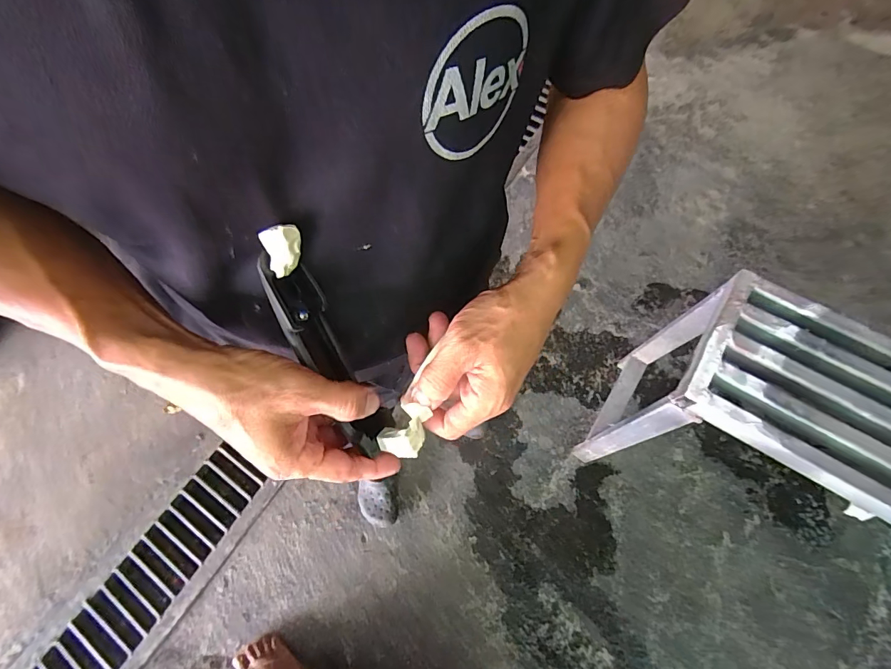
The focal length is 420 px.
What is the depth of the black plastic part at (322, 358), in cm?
29.8
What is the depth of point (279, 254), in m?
0.242
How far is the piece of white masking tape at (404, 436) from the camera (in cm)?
32.1
